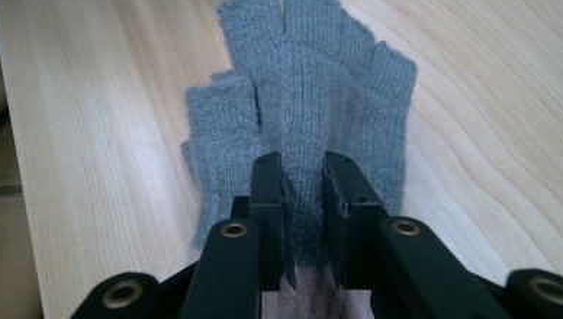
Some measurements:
Quick check: how far is the top grey glove at <309, 84> from the spot at pixel <22, 308>? 7.6 inches
nearer the camera? the top grey glove at <309, 84> or the spot at pixel <90, 112> the top grey glove at <309, 84>
The spot at pixel <74, 300> — depth? 6.0 inches
